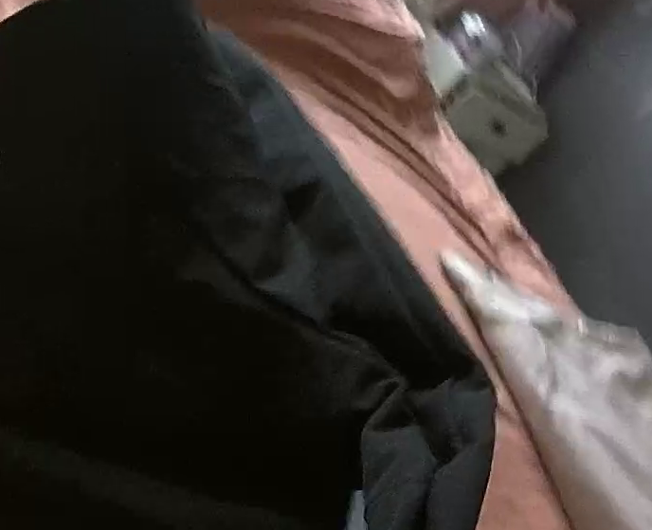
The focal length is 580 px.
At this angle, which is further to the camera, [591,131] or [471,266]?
[591,131]

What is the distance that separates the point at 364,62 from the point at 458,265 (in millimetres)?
379

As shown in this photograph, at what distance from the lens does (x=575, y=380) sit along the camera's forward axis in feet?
2.00

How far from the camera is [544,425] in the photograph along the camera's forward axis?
0.52 meters

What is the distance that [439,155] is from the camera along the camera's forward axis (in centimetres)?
89.3

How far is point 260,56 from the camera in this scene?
2.575ft

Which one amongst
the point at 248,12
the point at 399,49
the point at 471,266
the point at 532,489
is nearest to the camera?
the point at 532,489

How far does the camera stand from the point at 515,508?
458mm

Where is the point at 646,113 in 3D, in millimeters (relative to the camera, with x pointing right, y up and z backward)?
(917, 480, -1492)

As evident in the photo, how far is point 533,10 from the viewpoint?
164.7cm

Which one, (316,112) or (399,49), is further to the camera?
(399,49)

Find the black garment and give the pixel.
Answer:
(97, 267)

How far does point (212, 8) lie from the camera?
29.76 inches

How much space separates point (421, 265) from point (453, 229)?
128 millimetres

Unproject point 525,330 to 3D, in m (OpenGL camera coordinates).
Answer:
(0.211, -0.067, -0.591)

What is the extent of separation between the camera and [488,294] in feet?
2.04

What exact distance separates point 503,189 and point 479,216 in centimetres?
111.5

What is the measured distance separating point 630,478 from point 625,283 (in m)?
1.10
